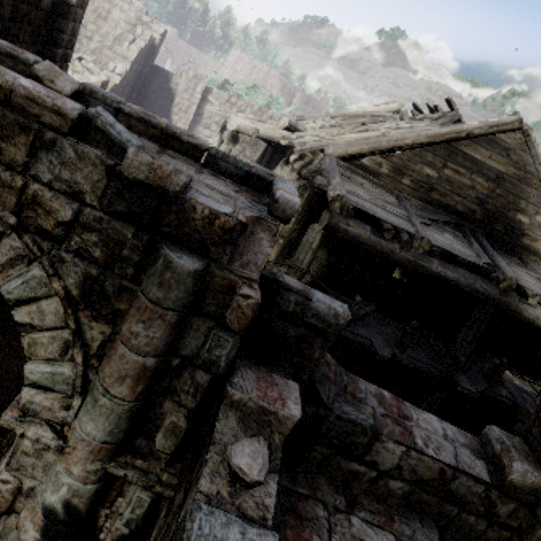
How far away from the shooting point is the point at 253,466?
15.1 feet

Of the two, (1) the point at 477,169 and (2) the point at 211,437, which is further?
(1) the point at 477,169

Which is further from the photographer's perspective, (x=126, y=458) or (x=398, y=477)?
(x=398, y=477)

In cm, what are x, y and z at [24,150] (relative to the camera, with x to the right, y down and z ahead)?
(-215, -106, 429)

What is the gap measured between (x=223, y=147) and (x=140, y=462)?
13546mm

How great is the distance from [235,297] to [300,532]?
270cm

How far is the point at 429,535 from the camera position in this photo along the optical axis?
671cm

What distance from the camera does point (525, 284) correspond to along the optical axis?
1322cm

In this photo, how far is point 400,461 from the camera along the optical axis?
22.1ft

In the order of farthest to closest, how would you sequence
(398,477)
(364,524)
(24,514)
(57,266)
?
1. (398,477)
2. (364,524)
3. (24,514)
4. (57,266)

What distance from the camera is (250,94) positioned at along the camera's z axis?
44432mm

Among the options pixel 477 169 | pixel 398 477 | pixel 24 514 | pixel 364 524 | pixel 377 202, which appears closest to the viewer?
pixel 24 514

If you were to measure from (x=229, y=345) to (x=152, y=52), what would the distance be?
82.9ft

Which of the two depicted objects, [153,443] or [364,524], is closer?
[153,443]

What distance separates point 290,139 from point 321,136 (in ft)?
3.89

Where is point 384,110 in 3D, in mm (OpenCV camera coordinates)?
(4831, -7002, 22245)

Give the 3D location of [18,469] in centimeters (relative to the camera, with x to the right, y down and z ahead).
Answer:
(-265, 206, 536)

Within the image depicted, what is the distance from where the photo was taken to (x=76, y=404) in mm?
5021

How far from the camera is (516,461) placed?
22.4 ft

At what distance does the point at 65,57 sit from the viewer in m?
13.1

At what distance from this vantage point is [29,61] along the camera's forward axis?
5652mm

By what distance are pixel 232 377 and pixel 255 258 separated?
1.21 meters

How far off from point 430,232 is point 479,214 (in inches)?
107
